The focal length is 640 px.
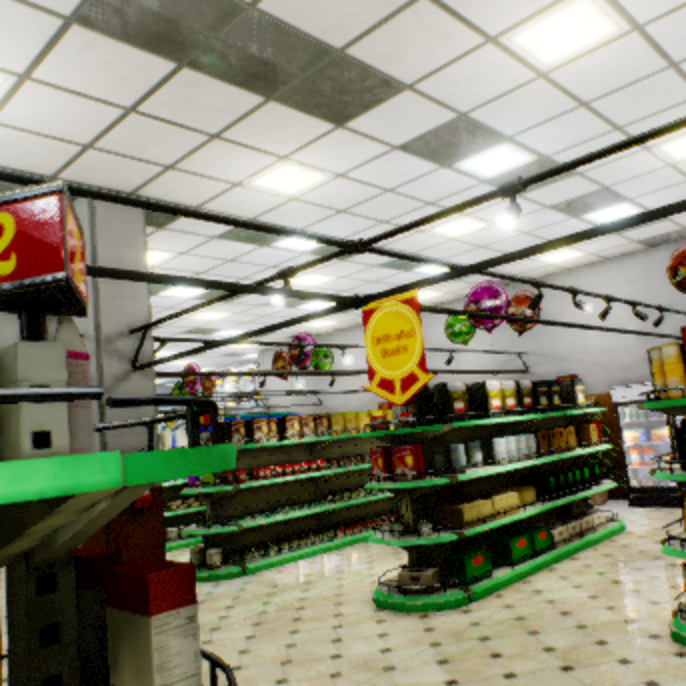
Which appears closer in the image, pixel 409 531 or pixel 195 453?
pixel 195 453

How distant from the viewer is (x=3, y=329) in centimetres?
174

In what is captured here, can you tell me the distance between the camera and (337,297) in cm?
473

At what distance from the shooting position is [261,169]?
7.34 m

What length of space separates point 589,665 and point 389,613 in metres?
2.46

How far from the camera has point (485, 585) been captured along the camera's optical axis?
699cm

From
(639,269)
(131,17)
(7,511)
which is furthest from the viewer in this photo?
(639,269)

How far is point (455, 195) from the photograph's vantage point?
8.73 meters

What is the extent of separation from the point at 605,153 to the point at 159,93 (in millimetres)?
3837

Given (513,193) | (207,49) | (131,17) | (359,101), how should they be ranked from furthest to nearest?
1. (359,101)
2. (207,49)
3. (131,17)
4. (513,193)

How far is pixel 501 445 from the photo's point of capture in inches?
311

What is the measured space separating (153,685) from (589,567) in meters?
7.70

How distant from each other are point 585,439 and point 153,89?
305 inches

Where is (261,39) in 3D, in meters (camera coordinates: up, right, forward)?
(2.35, -0.62, 4.99)

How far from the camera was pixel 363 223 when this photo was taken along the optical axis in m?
9.54

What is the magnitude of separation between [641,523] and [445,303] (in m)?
7.58

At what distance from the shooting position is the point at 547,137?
718 centimetres

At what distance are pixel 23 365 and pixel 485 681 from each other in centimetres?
450

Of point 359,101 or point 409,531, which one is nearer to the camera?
point 359,101

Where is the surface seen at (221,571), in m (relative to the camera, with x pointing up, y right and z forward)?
(-3.38, -1.78, 9.50)

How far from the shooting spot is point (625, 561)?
787 centimetres

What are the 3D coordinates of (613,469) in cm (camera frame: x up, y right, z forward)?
(-258, 554, 1286)

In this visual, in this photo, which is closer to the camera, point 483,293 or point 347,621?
point 347,621
